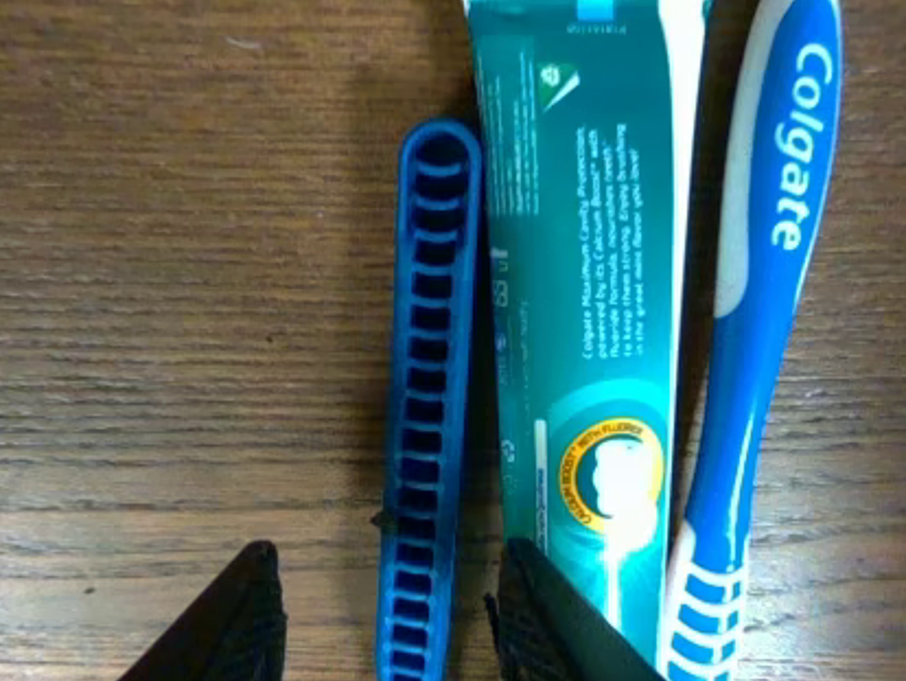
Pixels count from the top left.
lateral move to align with the toothbrush near [791, 75] = right: 53 millimetres
the green packet z-depth = 91 millimetres
remaining gripper advance to the toothbrush near [791, 75] = 27 millimetres
